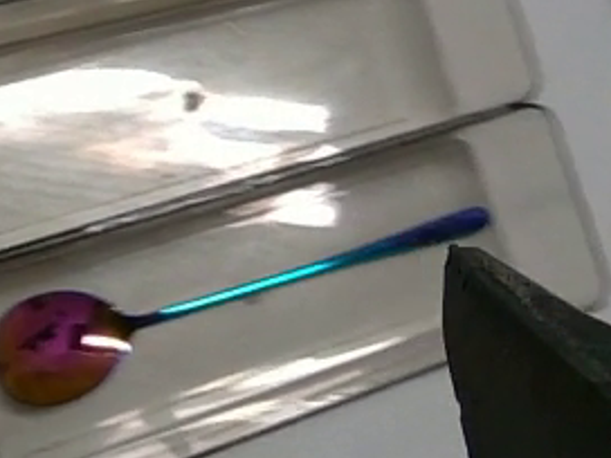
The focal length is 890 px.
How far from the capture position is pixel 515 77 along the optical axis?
0.40m

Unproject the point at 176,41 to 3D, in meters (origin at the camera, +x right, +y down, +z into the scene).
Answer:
(-0.052, -0.075, 0.346)

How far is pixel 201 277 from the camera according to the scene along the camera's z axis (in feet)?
1.13

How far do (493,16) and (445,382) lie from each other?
0.526 feet

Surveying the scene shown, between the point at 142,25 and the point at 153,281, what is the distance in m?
0.10

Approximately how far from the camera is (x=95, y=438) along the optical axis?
327mm

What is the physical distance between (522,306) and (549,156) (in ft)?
0.97

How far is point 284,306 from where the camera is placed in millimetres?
353

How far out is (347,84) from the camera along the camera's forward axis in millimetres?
368

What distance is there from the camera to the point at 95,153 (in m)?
0.33

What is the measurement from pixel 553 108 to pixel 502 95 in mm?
26

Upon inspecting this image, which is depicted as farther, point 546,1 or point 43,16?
point 546,1

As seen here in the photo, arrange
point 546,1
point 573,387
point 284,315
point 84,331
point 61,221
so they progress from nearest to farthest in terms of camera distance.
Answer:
point 573,387 → point 84,331 → point 61,221 → point 284,315 → point 546,1

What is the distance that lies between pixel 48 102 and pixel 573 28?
237 millimetres

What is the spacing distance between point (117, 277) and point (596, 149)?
0.723 feet

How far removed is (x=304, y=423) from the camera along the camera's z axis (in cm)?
35.4

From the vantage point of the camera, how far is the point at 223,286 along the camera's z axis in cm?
34.6

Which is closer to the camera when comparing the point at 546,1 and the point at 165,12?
the point at 165,12

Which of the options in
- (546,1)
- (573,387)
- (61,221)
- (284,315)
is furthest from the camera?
(546,1)

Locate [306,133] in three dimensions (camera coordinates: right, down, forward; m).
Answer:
(0.000, -0.039, 0.361)

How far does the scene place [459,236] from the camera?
1.247 feet

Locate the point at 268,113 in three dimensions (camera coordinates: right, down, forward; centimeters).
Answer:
(-1.5, -4.7, 35.6)

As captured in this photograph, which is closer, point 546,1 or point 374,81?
point 374,81
